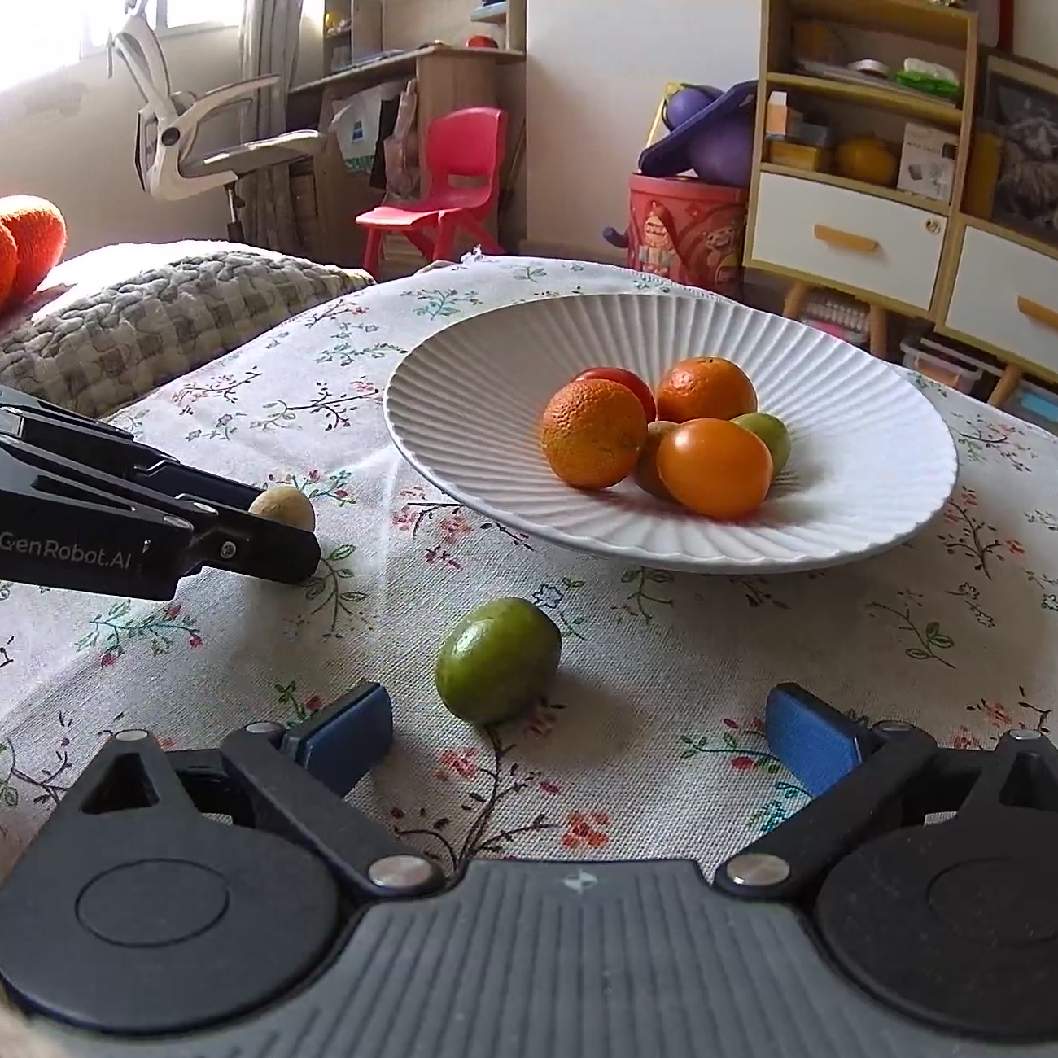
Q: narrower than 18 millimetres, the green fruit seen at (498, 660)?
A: No
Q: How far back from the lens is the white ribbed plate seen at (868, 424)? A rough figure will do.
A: 22 centimetres
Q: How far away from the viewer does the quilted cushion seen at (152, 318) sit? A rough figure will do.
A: 32 centimetres
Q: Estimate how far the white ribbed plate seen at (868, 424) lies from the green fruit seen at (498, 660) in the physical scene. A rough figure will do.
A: 17 centimetres
